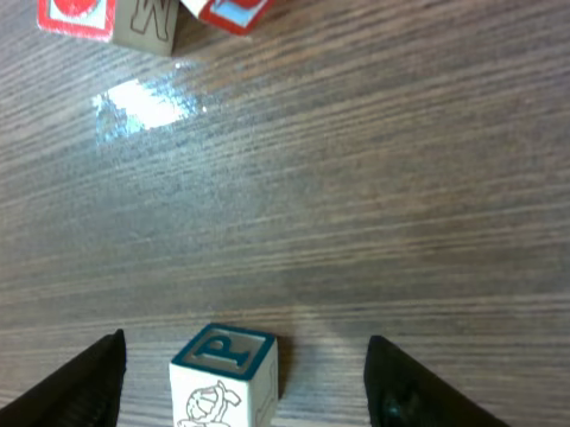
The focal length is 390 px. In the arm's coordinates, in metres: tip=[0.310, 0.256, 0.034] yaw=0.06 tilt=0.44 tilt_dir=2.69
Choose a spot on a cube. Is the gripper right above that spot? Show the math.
Cube: at (133, 24)
Spot straight below the gripper: (292, 287)
Offset right in the image ≈ -0.044 m
Offset up in the image ≈ 0.084 m
Image right, in the arm's axes = (cos(yaw), sin(yaw)) = (cos(0.06), sin(0.06)) = (0.998, 0.060)
Image up, in the arm's axes = (-sin(yaw), cos(yaw)) = (-0.060, 0.998)
Move = offset right · image right + offset up · image up = -0.044 · (0.998, 0.060) + 0.084 · (-0.060, 0.998) = (-0.049, 0.081) m
Goal = tip + move = (0.310, 0.256) + (-0.049, 0.081) = (0.261, 0.337) m
Length of the move = √((-0.049)² + 0.081²) = 0.095 m
Lined up (within 0.02 m)? 0.095 ≥ 0.02, so no
